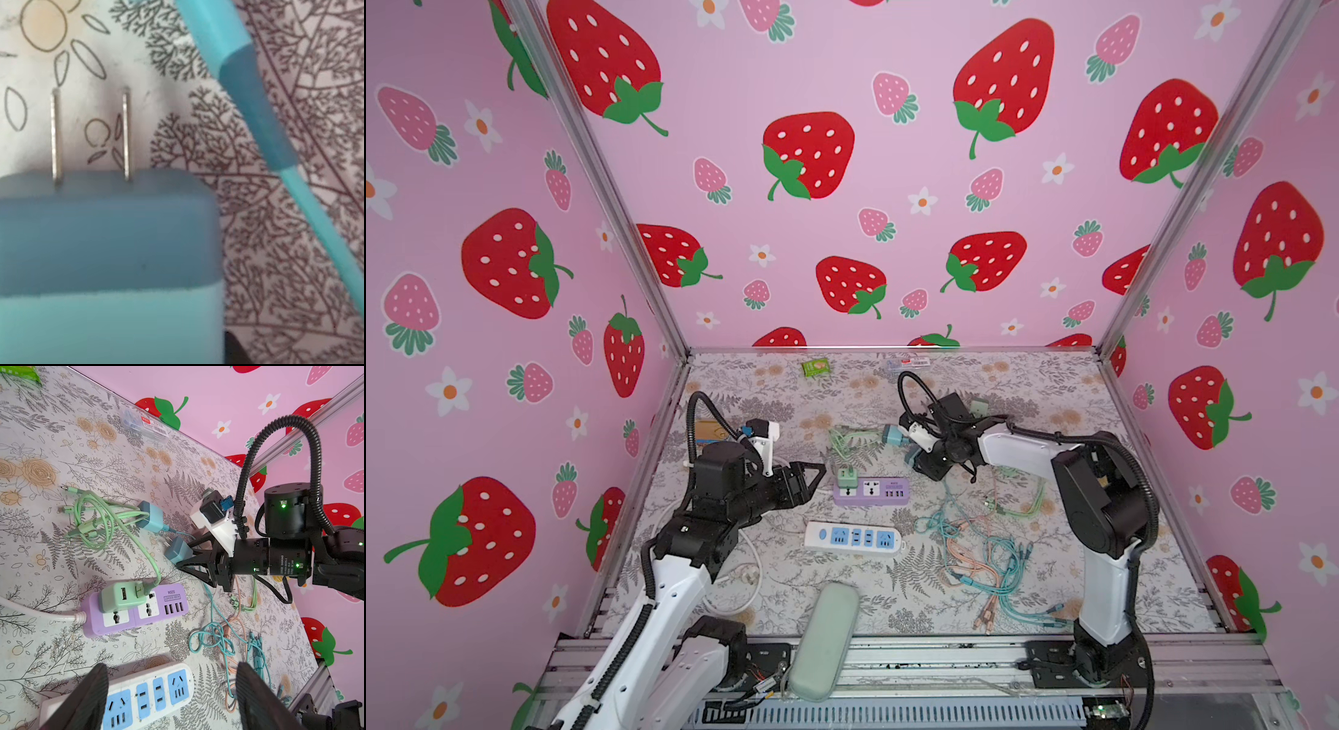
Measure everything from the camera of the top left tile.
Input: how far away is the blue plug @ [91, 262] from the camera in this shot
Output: That's 7.9 cm.
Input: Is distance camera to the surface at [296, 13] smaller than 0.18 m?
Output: Yes.
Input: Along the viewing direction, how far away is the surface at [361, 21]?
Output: About 11.0 cm.
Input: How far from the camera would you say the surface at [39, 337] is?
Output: Maybe 7.9 cm.
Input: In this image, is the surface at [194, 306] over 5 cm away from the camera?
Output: Yes.
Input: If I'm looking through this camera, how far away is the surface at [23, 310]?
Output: It's about 7.8 cm away.
